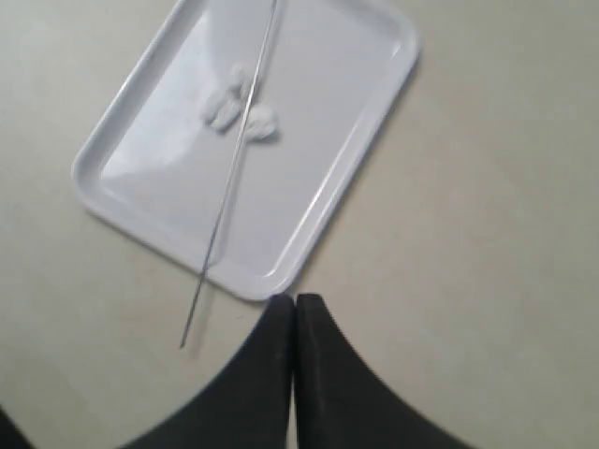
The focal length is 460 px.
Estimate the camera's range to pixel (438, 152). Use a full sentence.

The estimated depth of pixel (438, 152) from the camera is 39.7 cm.

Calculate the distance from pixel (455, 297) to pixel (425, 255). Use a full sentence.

Taking depth into account, pixel (455, 297) and pixel (425, 255) are 4.2 cm apart.

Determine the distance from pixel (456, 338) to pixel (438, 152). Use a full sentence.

Going straight from pixel (456, 338) to pixel (438, 152) covers 15.4 cm.

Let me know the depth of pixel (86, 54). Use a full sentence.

Measured from the camera, pixel (86, 54) is 37.9 cm away.

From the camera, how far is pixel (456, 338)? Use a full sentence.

Pixel (456, 338) lies at roughly 37.6 cm from the camera.

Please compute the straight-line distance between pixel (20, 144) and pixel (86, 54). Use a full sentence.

Pixel (20, 144) and pixel (86, 54) sit about 8.9 cm from each other.

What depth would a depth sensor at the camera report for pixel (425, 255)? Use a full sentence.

Pixel (425, 255) is at a depth of 38.3 cm.

